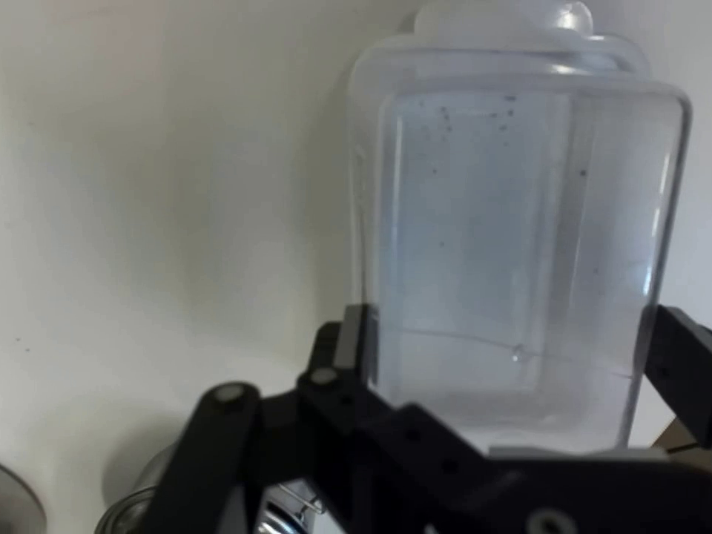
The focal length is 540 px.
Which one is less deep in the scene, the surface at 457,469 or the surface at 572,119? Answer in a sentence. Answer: Checking the surface at 457,469 against the surface at 572,119, the one with less depth is the surface at 457,469.
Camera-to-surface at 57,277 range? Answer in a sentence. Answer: The surface at 57,277 sits 23.8 centimeters from the camera.
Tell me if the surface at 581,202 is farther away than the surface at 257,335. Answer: no
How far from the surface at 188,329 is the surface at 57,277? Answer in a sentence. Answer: The surface at 188,329 lies at a distance from the surface at 57,277 of about 5.6 centimeters.
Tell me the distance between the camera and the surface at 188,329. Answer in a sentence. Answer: In camera coordinates, the surface at 188,329 has a depth of 24.3 centimeters.
